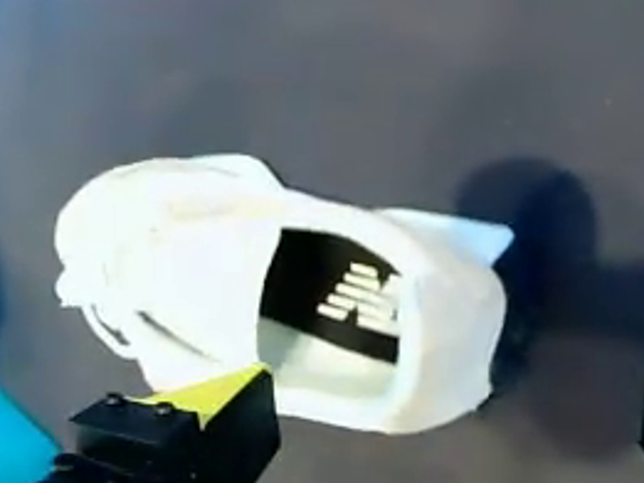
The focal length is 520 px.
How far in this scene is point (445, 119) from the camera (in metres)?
0.262

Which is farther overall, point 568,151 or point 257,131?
point 257,131

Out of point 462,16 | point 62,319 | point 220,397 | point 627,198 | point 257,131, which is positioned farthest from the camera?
point 62,319

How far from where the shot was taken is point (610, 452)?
0.223 m

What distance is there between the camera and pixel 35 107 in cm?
43.1

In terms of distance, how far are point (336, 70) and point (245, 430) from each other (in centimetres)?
23.0

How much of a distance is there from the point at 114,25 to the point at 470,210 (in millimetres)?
323

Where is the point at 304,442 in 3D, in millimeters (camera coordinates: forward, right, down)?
(299, -16, 120)

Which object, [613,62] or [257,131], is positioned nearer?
[613,62]

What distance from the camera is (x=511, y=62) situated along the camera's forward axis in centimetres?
24.6

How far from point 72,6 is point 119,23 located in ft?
0.291

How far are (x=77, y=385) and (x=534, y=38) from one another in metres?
0.422

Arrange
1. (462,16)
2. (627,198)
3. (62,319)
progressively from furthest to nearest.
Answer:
(62,319) > (462,16) > (627,198)

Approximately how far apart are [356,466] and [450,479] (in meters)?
0.055

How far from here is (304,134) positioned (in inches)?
11.77

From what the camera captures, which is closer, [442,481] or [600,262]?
[600,262]

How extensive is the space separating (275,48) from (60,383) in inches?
13.07

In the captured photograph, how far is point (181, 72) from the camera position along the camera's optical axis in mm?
344

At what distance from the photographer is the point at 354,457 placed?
28.5cm

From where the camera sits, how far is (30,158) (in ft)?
1.409

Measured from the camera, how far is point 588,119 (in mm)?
229

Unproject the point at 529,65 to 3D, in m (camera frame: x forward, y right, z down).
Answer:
(0.242, 0.105, -0.091)

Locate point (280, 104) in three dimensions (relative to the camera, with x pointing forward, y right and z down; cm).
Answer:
(30.7, -2.7, -8.1)
